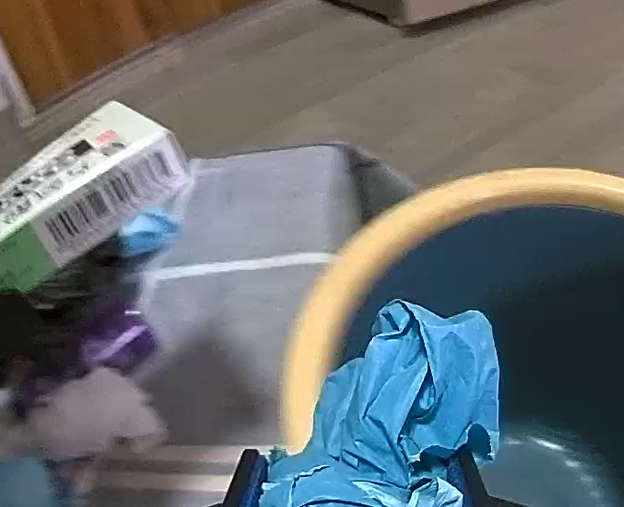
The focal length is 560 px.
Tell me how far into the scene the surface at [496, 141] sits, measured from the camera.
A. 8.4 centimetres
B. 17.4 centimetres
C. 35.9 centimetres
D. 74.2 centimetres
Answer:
D. 74.2 centimetres
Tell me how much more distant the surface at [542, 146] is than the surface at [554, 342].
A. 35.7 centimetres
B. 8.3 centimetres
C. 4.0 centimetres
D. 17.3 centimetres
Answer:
A. 35.7 centimetres
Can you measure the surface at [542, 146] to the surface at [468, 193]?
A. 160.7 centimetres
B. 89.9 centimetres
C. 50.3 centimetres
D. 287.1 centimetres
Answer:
C. 50.3 centimetres
